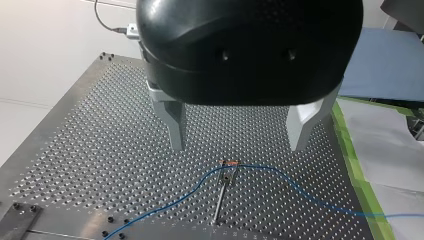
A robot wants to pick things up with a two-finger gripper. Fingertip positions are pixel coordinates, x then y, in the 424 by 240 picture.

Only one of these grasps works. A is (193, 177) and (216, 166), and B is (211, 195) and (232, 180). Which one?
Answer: B

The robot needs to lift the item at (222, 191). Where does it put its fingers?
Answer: [[213, 192], [231, 182]]

